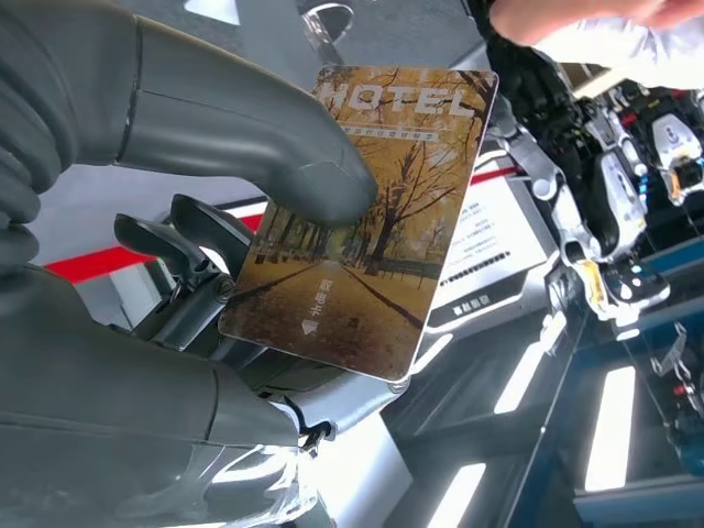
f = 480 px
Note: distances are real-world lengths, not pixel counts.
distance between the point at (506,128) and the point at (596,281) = 0.718 meters
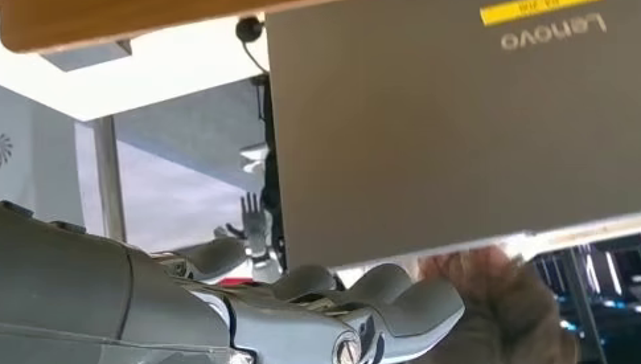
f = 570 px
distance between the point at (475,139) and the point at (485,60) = 0.053 meters
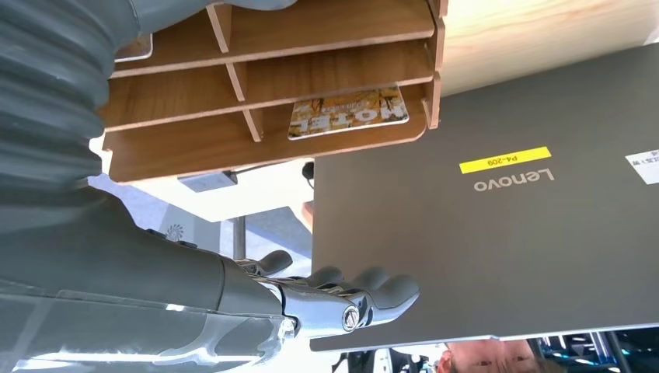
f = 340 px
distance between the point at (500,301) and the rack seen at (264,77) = 0.200 meters
